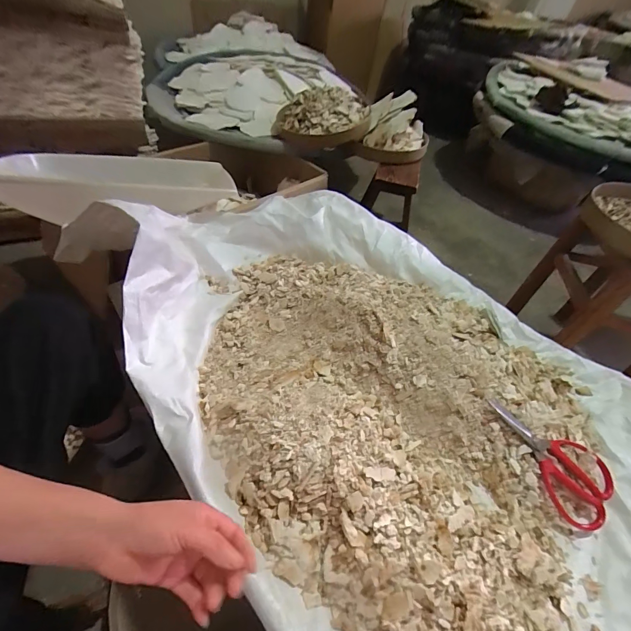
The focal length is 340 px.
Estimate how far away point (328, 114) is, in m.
1.11
